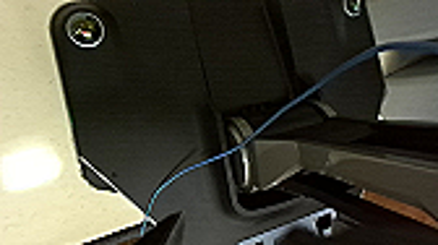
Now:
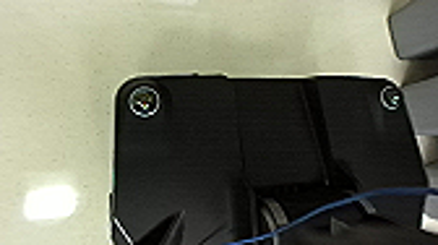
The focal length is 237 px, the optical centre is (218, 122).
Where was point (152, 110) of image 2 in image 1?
[97, 39]
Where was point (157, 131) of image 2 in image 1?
[108, 62]
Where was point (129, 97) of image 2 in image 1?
[66, 26]
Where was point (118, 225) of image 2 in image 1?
[86, 163]
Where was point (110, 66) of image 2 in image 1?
[44, 1]
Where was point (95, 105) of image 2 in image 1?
[37, 50]
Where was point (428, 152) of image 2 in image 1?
[388, 65]
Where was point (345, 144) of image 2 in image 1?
[308, 57]
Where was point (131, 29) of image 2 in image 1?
out of view
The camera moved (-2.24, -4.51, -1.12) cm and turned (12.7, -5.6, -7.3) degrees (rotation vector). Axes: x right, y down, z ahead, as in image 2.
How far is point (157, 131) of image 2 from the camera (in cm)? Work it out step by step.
Match in image 1: (108, 62)
Lens distortion: small
Without the rotation = (108, 62) rotated by (-12.7, 5.6, 7.3) degrees = (143, 106)
Parallax in y = 106 - 131 = -25 px
Pixels from centre = 106 - 122 = -16 px
Depth = (focal length * move down - pixels from centre * move ahead) / parallax = (237 * (-4.51) - (-16) * (-1.12)) / (-25) = (-1068.87 - 17.92) / (-25) = -1086.79 / (-25) = 43.5 cm
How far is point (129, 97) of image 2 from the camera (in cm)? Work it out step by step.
Match in image 1: (66, 26)
Lens distortion: small
Without the rotation = (66, 26) rotated by (-12.7, 5.6, 7.3) degrees = (114, 71)
Parallax in y = 71 - 97 = -26 px
Pixels from centre = 71 - 122 = -51 px
Depth = (focal length * move down - pixels from centre * move ahead) / parallax = (237 * (-4.51) - (-51) * (-1.12)) / (-26) = (-1068.87 - 57.12) / (-26) = -1125.99 / (-26) = 43.3 cm
